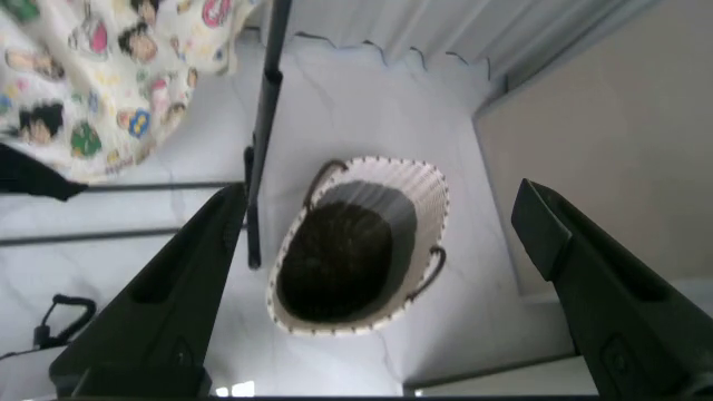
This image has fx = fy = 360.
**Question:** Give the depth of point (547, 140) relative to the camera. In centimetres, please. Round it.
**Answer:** ~127 centimetres

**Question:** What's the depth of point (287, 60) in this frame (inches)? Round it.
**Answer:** ~54 inches

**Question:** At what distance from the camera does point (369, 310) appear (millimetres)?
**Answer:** ~966 millimetres

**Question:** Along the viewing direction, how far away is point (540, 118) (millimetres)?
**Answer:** ~1291 millimetres

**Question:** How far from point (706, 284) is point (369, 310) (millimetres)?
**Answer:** ~889 millimetres

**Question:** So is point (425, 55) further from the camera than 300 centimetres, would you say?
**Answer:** No

